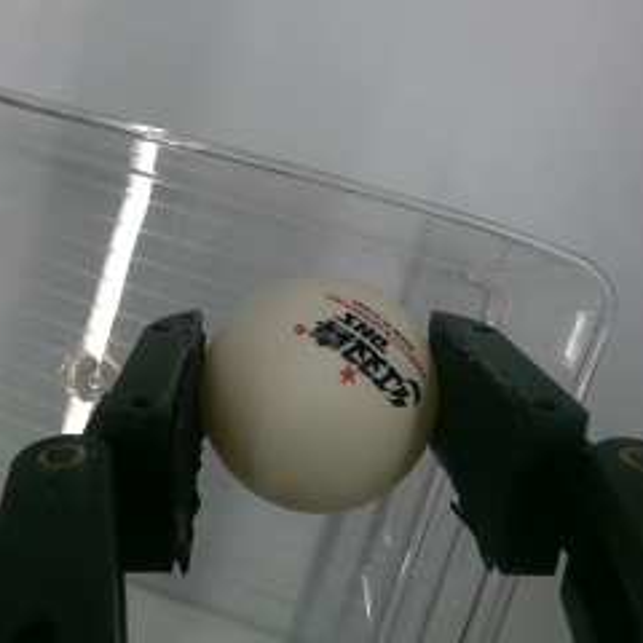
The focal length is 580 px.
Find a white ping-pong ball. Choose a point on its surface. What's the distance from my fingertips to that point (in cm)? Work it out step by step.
Where the fingertips would meet: pixel (314, 360), depth ≈ 11.4 cm
White ping-pong ball: pixel (317, 395), depth ≈ 7.2 cm
Ahead = object depth - fingertip depth = 7.2 - 11.4 = -4.2 cm
Right of the fingertips ≈ -0.3 cm
Down from the fingertips ≈ 0.2 cm
Total distance = sqrt(ahead^2 + right^2 + down^2) = sqrt((-4.2)^2 + (-0.3)^2 + 0.2^2) = 4.2 cm
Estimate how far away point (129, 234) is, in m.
0.214
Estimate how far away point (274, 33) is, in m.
0.201
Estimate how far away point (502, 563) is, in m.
0.074
